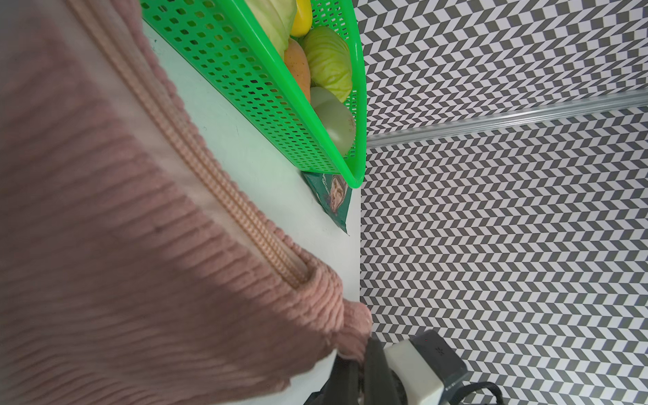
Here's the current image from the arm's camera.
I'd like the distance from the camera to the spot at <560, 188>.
64.0 cm
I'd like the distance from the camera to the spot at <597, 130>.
62.3 cm
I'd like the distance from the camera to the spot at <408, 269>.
77.4 cm
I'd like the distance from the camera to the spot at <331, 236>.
54.3 cm
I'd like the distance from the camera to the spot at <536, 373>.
60.0 cm
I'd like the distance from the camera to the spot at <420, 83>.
61.5 cm
